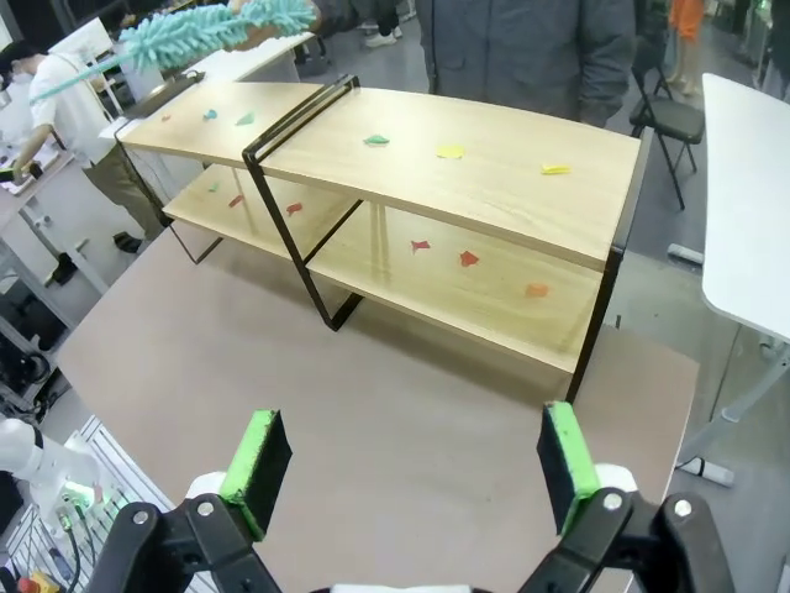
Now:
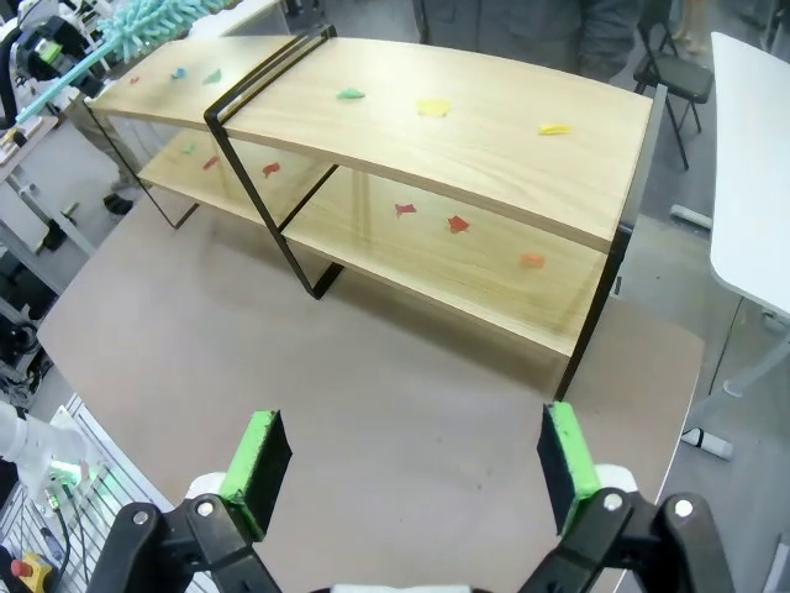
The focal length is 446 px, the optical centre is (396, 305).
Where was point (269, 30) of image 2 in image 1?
[282, 76]
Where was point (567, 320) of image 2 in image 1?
[569, 341]
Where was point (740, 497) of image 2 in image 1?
[742, 522]
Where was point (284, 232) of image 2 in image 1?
[308, 265]
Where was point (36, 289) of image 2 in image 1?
[46, 321]
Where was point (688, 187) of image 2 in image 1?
[684, 226]
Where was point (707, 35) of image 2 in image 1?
[699, 76]
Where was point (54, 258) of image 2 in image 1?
[63, 292]
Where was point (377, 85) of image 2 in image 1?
[399, 132]
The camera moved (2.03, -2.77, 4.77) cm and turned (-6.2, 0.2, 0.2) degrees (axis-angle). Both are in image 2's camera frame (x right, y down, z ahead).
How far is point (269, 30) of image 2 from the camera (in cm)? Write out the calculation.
Match in image 1: (282, 76)
Lens distortion: too large to triangulate
Estimated depth ≈ 207.9 cm
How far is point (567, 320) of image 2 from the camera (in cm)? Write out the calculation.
Match in image 1: (569, 341)
Lens distortion: too large to triangulate
Estimated depth ≈ 44.2 cm
